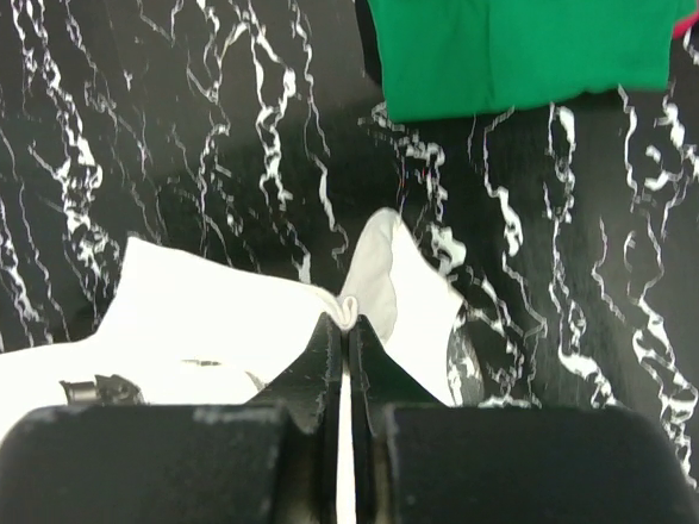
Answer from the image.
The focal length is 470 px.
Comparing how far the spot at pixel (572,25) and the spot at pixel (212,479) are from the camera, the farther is the spot at pixel (572,25).
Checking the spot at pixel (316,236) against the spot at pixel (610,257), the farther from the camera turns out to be the spot at pixel (316,236).
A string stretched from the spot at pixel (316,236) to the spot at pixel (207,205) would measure 10.8 centimeters.
